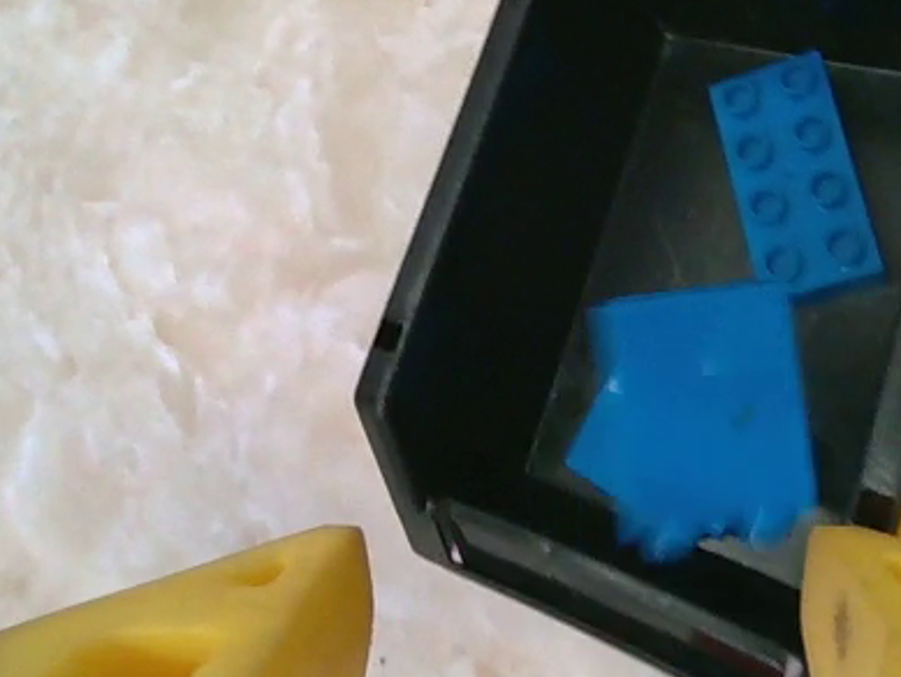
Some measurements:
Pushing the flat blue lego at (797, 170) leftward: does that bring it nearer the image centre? Yes.
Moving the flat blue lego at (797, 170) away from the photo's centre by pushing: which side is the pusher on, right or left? Left.
